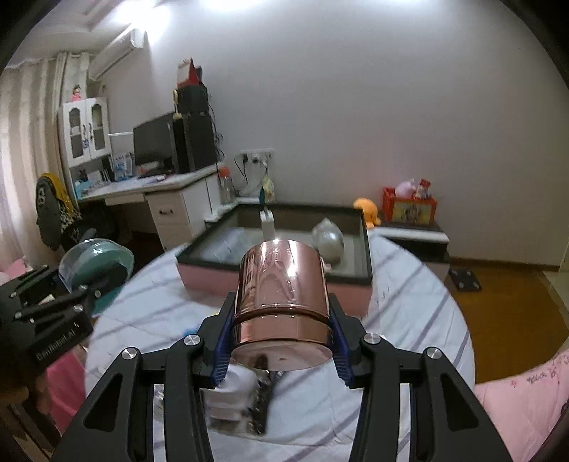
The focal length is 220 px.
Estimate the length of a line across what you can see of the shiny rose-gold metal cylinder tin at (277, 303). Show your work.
Actual size ≈ 4.0 cm
Opposite edges: (235, 303), (328, 305)
Apparent size = √((328 − 235)² + (305 − 303)²) = 93 px
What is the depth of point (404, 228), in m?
1.074
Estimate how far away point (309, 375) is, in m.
0.187
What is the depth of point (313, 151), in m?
1.274
